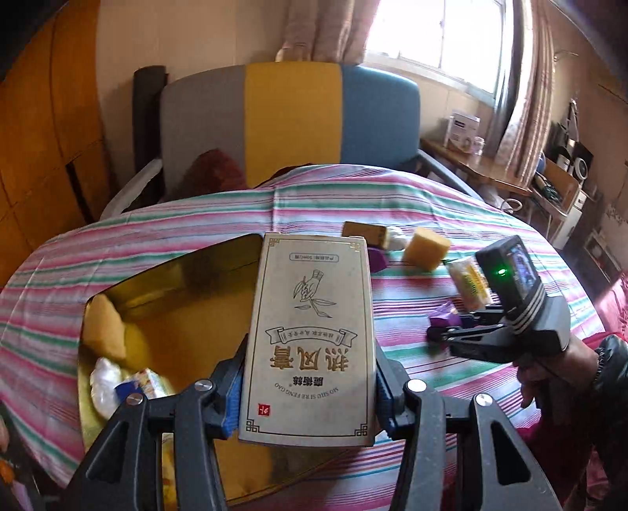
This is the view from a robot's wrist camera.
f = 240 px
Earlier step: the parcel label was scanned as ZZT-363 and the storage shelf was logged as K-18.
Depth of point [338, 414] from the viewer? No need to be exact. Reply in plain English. The picture puts point [338, 414] at a depth of 79mm.
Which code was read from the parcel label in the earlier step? ZZT-363
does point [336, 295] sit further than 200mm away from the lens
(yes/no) no
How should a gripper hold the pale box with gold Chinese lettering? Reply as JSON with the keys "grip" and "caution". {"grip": "hold it by its two opposite sides with light, even pressure", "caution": "avoid squeezing hard, as the box may crumple"}
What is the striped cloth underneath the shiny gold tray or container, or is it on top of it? The striped cloth is underneath the shiny gold container.
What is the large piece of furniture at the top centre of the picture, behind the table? It is a sofa or padded seat with a grey, yellow and blue back.
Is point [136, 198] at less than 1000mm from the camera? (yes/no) yes
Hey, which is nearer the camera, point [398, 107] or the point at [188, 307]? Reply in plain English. Between point [398, 107] and the point at [188, 307], the one more in the foreground is the point at [188, 307].
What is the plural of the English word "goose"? Geese
